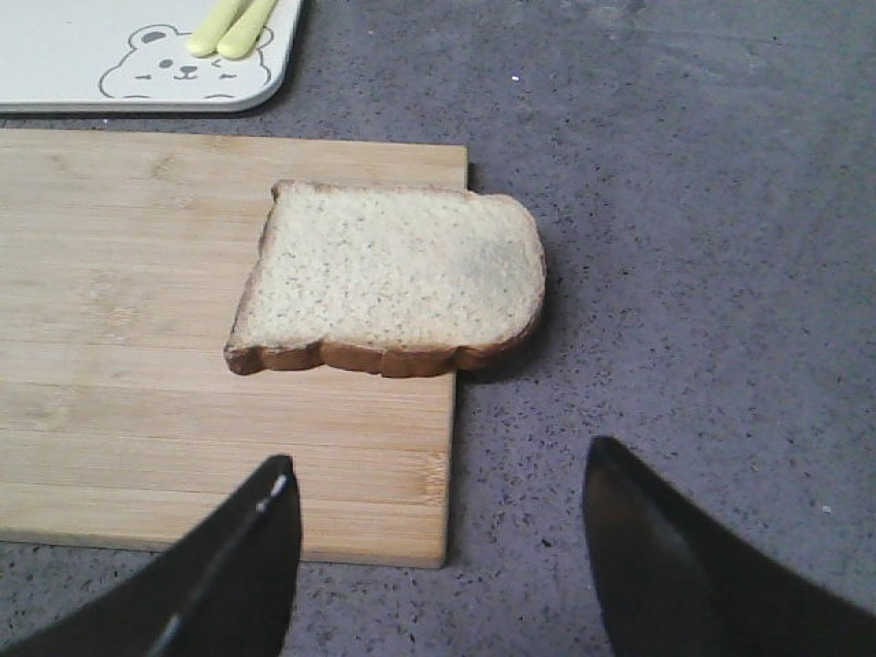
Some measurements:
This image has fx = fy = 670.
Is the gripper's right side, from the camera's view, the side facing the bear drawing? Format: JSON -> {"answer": "no"}
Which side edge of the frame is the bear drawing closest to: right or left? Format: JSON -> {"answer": "left"}
